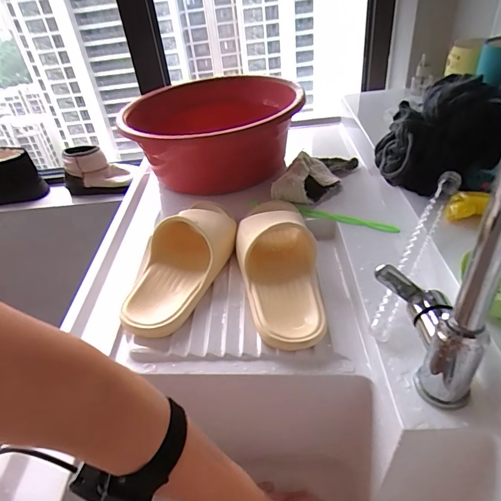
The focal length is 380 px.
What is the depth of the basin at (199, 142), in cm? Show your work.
Edges: (116, 128), (304, 97)
True span parallel to the image plane ≈ 37.8 cm
Apparent span = √((304 - 116)² + (128 - 97)²) = 191 px
Distance = focal length · true span / apparent span = 380 · 37.8 / 191 = 75.2 cm
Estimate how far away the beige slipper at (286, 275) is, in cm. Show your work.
Edges: (269, 201), (289, 351)
True span parallel to the image plane ≈ 20.1 cm
Apparent span = √((289 - 269)² + (351 - 201)²) = 151 px
Distance = focal length · true span / apparent span = 380 · 20.1 / 151 = 50.6 cm
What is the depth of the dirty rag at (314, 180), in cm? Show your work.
Edges: (271, 196), (357, 159)
True span parallel to the image plane ≈ 16.5 cm
Apparent span = √((357 - 271)² + (196 - 159)²) = 94 px
Distance = focal length · true span / apparent span = 380 · 16.5 / 94 = 66.7 cm
